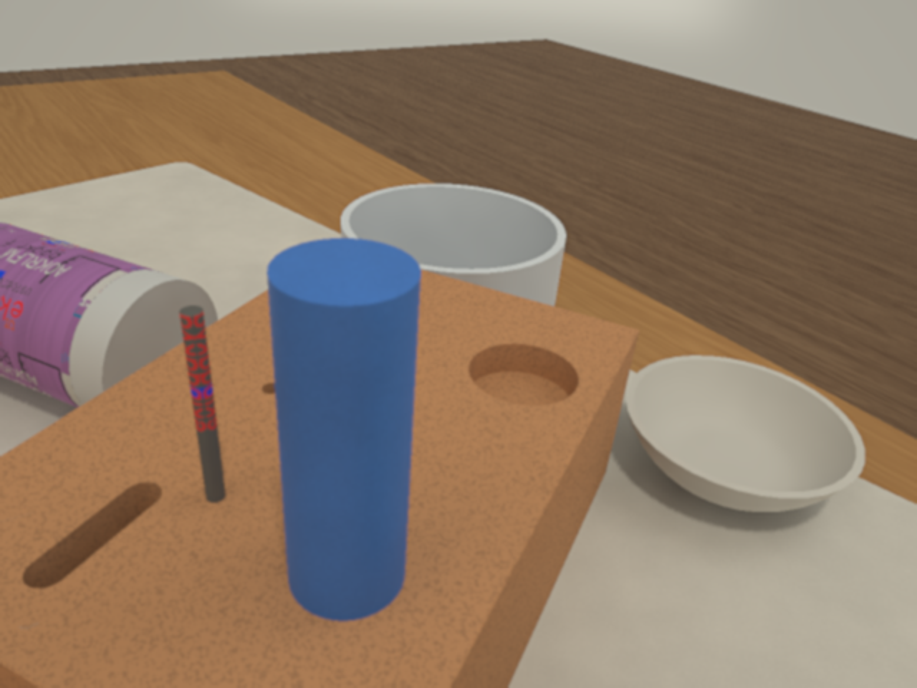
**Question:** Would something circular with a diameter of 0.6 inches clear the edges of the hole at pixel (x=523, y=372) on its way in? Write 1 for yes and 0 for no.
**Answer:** 1

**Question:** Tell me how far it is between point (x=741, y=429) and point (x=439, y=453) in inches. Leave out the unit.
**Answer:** 6.7

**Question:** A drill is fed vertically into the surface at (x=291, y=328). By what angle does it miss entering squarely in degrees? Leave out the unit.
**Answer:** 90

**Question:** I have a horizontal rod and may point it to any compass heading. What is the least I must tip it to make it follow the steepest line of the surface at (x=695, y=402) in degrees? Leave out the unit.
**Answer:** 47

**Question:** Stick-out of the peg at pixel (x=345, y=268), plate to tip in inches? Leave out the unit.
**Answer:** 2.8

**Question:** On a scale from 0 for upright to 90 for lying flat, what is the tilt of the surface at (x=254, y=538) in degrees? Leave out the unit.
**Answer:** 90

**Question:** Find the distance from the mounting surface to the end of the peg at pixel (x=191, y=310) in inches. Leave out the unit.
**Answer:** 1.9

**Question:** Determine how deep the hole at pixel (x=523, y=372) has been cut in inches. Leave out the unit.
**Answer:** 0.4

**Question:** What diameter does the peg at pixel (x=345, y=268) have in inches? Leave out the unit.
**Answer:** 1.0

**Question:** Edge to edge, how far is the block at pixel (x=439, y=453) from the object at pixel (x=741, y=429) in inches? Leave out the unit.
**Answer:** 0.2

